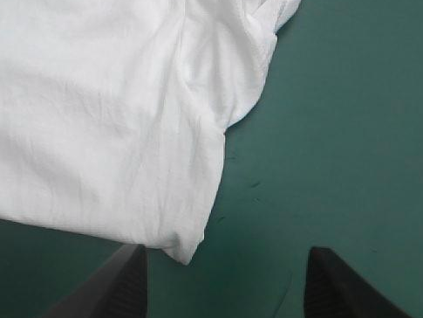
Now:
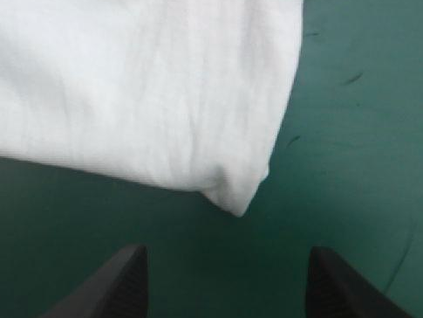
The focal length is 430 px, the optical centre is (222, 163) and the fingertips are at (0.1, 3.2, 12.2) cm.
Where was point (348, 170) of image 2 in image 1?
[251, 238]
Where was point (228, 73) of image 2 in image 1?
[182, 180]
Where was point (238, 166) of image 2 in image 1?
[186, 233]
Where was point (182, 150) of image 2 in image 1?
[153, 223]
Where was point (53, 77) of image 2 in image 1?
[74, 177]
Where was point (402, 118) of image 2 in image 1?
[282, 208]
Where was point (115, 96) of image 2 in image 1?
[113, 190]
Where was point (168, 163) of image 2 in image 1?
[144, 231]
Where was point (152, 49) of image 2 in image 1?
[137, 163]
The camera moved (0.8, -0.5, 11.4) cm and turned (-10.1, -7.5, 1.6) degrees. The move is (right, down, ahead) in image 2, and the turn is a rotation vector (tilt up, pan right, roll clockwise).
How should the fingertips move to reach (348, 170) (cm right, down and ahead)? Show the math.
Same point in image 1: (251, 238)
Lens distortion: small
Without the rotation = (251, 238) rotated by (10.1, 7.5, -1.6) degrees = (309, 160)
Shift in x = 309 - 348 = -39 px
Pixels from centre = 309 - 222 = 87 px
Depth = (focal length * move right - pixels from centre * move ahead) / shift = (430 * 0.8 - 87 * 11.4) / (-39) = (344 - 991.8) / (-39) = -647.8 / (-39) = 16.6 cm
Right of the camera = (x - centre x) * depth / focal length = (348 - 222) * 16.6 / 430 = 4.9 cm
Down from the camera = (y - centre y) * depth / focal length = (170 - 163) * 16.6 / 430 = 0.3 cm
Offset = (right, down, depth) - fingertips = (4.9, 0.3, 16.6) - (0.1, 3.2, 12.2) = (4.8, -2.9, 4.4) cm
Between the fingers? no
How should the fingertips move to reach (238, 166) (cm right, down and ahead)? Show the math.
Same point in image 1: (186, 233)
Lens distortion: small
Without the rotation = (186, 233) rotated by (10.1, 7.5, -1.6) degrees = (244, 157)
Shift in y = 157 - 166 = -9 px, too small to triangulate
Depth ≈ 15.1 cm
Right of the camera = (x - centre x) * depth / focal length = (238 - 222) * 15.1 / 430 = 0.6 cm
Down from the camera = (y - centre y) * depth / focal length = (166 - 163) * 15.1 / 430 = 0.1 cm
Offset = (right, down, depth) - fingertips = (0.6, 0.1, 15.1) - (0.1, 3.2, 12.2) = (0.5, -3.1, 2.9) cm
Between the fingers? no
